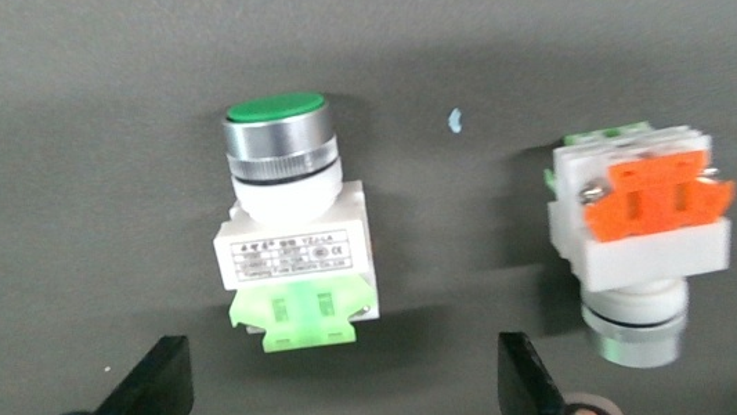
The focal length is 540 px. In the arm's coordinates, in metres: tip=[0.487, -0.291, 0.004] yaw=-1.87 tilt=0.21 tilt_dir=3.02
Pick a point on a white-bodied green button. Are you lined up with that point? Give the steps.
White-bodied green button: pixel (289, 231)
Spot straight below the gripper: (347, 349)
Offset right in the image ≈ -0.011 m
Offset up in the image ≈ 0.054 m
Image right, in the arm's axes = (cos(yaw), sin(yaw)) = (cos(-1.87), sin(-1.87)) = (-0.295, -0.956)
Image up, in the arm's axes = (-sin(yaw), cos(yaw)) = (0.956, -0.295)
Move = offset right · image right + offset up · image up = -0.011 · (-0.295, -0.956) + 0.054 · (0.956, -0.295) = (0.055, -0.005) m
Goal = tip + move = (0.487, -0.291) + (0.055, -0.005) = (0.542, -0.296) m
Length of the move = √(0.055² + (-0.005)²) = 0.055 m
Lined up (within 0.02 m)? 0.055 ≥ 0.02, so no
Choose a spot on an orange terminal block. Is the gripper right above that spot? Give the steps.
Orange terminal block: pixel (639, 231)
Spot straight below the gripper: (347, 349)
Offset right in the image ≈ 0.075 m
Offset up in the image ≈ 0.052 m
Image right, in the arm's axes = (cos(yaw), sin(yaw)) = (cos(-1.87), sin(-1.87)) = (-0.295, -0.956)
Image up, in the arm's axes = (-sin(yaw), cos(yaw)) = (0.956, -0.295)
Move = offset right · image right + offset up · image up = 0.075 · (-0.295, -0.956) + 0.052 · (0.956, -0.295) = (0.028, -0.087) m
Goal = tip + move = (0.487, -0.291) + (0.028, -0.087) = (0.515, -0.378) m
Length of the move = √(0.028² + (-0.087)²) = 0.091 m
Lined up (within 0.02 m)? 0.091 ≥ 0.02, so no
